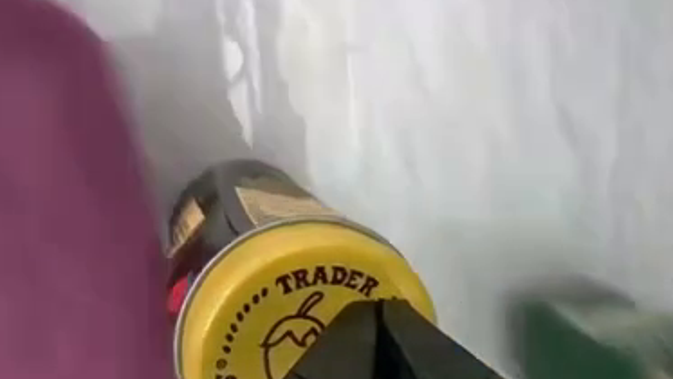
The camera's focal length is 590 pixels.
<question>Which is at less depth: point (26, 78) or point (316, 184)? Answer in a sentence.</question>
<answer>When point (26, 78) and point (316, 184) are compared by distance to the camera, the closer is point (26, 78).</answer>
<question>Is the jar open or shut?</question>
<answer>Shut</answer>
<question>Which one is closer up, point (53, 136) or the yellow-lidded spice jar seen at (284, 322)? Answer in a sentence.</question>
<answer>Of point (53, 136) and the yellow-lidded spice jar seen at (284, 322), the lower depth value goes to the yellow-lidded spice jar seen at (284, 322).</answer>
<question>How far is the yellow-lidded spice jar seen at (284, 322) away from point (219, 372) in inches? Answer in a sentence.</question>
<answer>The direct distance between the yellow-lidded spice jar seen at (284, 322) and point (219, 372) works out to 0.5 in.</answer>
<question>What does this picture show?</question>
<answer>A robot gripper's dark tip is in front of a yellow-lidded jar on a pale surface, with something purple on the left and a blurry green object at the lower right.</answer>
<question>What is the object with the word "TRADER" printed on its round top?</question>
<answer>It is a jar with a yellow lid.</answer>
